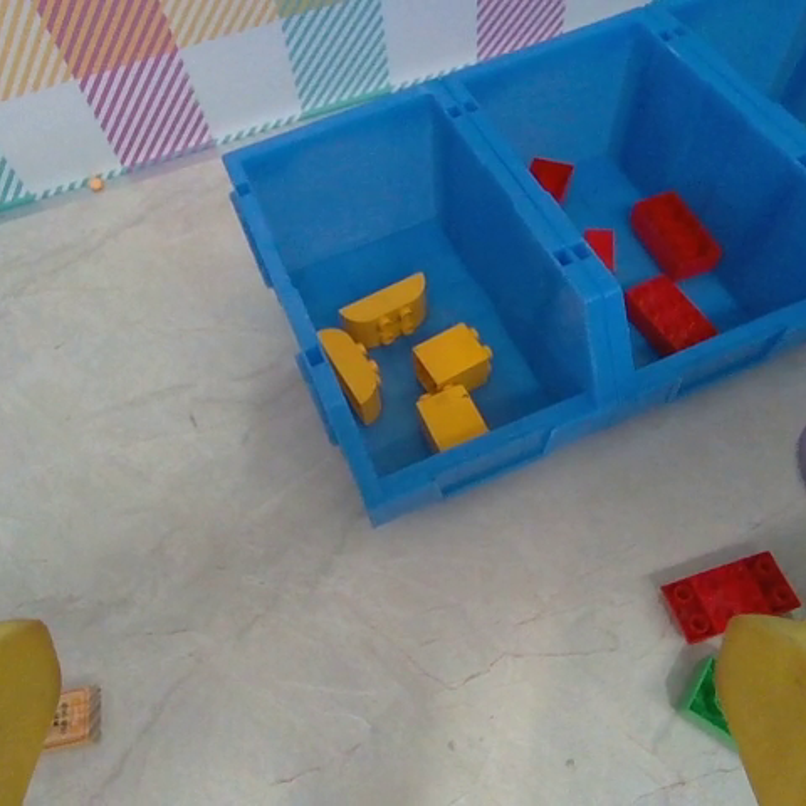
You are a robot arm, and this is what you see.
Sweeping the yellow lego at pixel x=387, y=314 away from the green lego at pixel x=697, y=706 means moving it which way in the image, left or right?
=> left
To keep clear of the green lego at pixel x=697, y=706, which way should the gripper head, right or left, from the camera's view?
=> left
